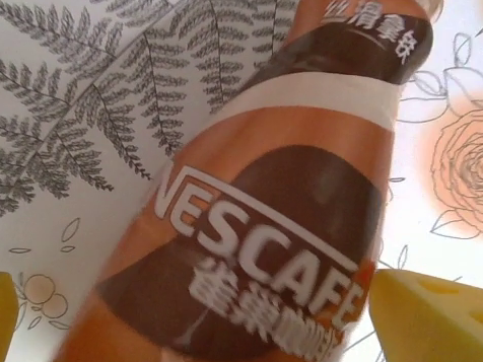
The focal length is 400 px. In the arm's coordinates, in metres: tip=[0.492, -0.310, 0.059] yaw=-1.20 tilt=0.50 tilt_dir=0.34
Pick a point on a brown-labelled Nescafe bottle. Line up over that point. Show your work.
Brown-labelled Nescafe bottle: pixel (284, 205)
Spot straight below the gripper: (193, 289)
Offset right in the picture ≈ 0.017 m
Offset up in the picture ≈ 0.022 m
Picture right, in the arm's axes = (cos(yaw), sin(yaw)) = (cos(-1.20), sin(-1.20)) = (0.362, -0.932)
Picture up, in the arm's axes = (-sin(yaw), cos(yaw)) = (0.932, 0.362)
Move = offset right * picture right + offset up * picture up = 0.017 * (0.362, -0.932) + 0.022 * (0.932, 0.362) = (0.027, -0.008) m
New position = tip + move = (0.492, -0.310) + (0.027, -0.008) = (0.519, -0.318) m
Distance to move = sqrt(0.027^2 + (-0.008)^2) = 0.028 m
Lined up to begin with (within 0.02 m)? 0.028 >= 0.02, so no
